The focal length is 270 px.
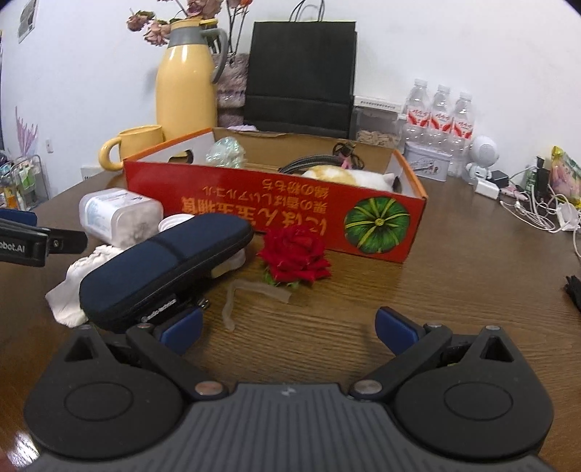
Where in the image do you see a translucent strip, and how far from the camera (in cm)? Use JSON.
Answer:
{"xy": [261, 287], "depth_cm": 20.9}

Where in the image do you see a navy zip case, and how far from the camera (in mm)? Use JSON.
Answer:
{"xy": [167, 264], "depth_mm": 156}

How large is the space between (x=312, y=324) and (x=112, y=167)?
0.467m

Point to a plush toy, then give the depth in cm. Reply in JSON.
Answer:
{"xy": [345, 176], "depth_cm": 27.8}

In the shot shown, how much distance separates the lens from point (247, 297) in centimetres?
19.9

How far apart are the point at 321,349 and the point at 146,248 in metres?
0.136

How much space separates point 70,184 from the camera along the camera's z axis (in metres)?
1.101

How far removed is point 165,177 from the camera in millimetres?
256

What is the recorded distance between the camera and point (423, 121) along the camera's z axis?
53.9 centimetres

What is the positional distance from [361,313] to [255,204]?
0.135 m

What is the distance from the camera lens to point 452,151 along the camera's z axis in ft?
1.806

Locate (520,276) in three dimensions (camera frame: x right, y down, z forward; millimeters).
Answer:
(280, 42, 237)

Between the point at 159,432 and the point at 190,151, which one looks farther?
the point at 190,151

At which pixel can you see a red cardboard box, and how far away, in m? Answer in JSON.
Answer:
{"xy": [275, 203], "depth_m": 0.243}

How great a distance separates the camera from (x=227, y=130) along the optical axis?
0.440m

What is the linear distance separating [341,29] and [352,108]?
18.7cm

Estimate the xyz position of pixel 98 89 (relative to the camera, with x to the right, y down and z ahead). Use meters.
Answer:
(-0.792, -0.636, 0.778)

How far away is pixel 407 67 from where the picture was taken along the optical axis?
1.712 ft

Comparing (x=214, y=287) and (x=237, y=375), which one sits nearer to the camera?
(x=237, y=375)

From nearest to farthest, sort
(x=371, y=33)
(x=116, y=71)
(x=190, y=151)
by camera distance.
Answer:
(x=190, y=151), (x=371, y=33), (x=116, y=71)

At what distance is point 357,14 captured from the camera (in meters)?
0.484
